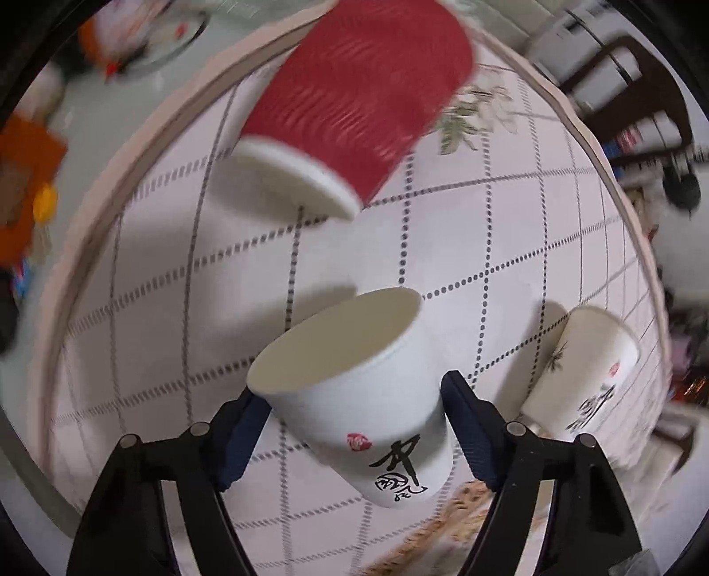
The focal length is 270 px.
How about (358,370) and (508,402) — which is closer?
(358,370)

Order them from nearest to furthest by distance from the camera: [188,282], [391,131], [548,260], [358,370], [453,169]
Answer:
[358,370]
[391,131]
[188,282]
[453,169]
[548,260]

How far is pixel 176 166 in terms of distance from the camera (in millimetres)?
131

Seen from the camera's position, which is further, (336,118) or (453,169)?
(453,169)

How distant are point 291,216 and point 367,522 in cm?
22.8

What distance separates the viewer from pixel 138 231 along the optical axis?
0.418 ft

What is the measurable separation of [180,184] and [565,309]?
31.7 centimetres

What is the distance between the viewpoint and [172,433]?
0.133m

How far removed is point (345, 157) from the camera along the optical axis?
98 mm

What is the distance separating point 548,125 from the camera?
0.194 metres

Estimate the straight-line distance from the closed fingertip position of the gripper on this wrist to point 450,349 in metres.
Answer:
0.073

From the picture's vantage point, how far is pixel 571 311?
0.195 meters

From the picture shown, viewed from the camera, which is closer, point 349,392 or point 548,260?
point 349,392

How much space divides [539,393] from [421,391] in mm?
154

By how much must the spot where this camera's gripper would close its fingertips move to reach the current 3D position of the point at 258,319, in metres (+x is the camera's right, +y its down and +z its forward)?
(-0.055, -0.024, 0.015)

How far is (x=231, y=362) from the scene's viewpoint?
14.3cm

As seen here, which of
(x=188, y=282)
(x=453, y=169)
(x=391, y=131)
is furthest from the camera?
(x=453, y=169)

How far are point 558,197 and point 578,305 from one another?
106mm

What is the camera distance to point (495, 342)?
0.177m

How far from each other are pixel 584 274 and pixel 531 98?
0.201 metres

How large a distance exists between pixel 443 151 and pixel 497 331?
134 millimetres

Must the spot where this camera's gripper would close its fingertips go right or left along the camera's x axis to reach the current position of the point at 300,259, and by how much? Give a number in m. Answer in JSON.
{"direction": "left", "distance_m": 0.031}

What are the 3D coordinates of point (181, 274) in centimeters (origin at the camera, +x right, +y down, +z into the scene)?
(-10.2, -1.5, 13.5)

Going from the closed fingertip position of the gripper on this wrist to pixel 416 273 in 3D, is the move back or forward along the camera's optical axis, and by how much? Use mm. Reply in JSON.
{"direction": "forward", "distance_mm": 33}

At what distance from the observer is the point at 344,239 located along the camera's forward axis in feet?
0.506

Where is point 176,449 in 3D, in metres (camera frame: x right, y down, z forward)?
(-0.055, 0.045, 0.060)

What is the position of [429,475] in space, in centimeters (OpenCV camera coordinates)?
(3.2, 7.7, 9.9)
